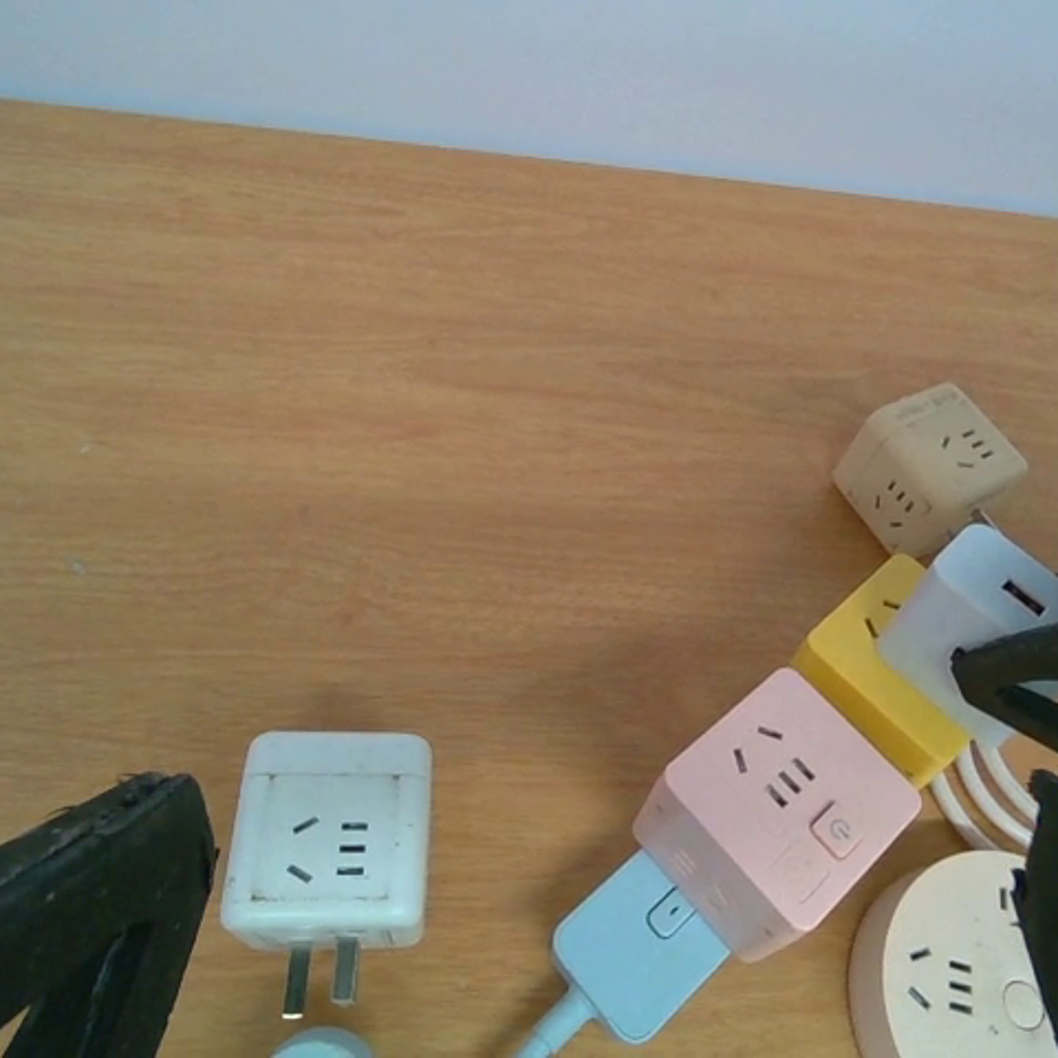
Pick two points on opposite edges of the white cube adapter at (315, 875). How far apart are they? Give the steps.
Real size ~ 5.6 cm
Opposite edges: (227, 871), (425, 880)
Size in pixels = sqrt((425 - 227)**2 + (880 - 871)**2) = 198 px
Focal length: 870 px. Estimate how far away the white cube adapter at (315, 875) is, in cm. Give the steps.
Distance = focal length * real size / size in pixels = 870 * 5.6 / 198 = 24.6 cm
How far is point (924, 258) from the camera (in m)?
0.551
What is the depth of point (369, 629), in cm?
35.4
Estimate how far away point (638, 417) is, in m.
0.439
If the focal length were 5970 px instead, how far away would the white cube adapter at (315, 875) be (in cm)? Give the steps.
Distance = focal length * real size / size in pixels = 5970 * 5.6 / 198 = 168.8 cm
